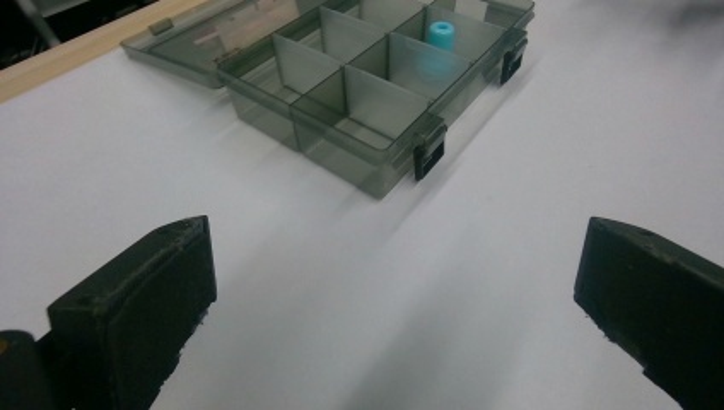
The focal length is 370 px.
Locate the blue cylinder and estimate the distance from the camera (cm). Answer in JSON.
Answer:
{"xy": [443, 35], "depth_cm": 26.0}

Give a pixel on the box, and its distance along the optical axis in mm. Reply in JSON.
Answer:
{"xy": [376, 94], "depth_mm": 227}

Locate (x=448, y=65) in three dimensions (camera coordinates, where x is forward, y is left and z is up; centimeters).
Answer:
(23.9, -5.6, 9.0)

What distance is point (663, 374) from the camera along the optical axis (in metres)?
0.071

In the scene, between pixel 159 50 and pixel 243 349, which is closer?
pixel 243 349

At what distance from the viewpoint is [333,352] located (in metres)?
0.171

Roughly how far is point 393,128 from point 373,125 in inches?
0.65

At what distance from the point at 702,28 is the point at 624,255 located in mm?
391

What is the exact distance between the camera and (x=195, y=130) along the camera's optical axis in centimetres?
26.0

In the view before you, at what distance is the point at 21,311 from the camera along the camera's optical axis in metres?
0.186

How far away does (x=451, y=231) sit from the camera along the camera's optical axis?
20.7cm

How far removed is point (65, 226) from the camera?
214mm

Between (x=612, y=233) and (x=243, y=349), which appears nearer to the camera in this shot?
(x=612, y=233)

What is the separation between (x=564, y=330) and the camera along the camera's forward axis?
0.571 feet

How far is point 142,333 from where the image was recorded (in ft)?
0.203

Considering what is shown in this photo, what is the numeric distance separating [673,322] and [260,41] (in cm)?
25.9

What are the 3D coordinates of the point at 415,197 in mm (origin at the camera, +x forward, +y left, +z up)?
(222, -32, 5)

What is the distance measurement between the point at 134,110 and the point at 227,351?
20.3cm

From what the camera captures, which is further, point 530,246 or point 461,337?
point 530,246
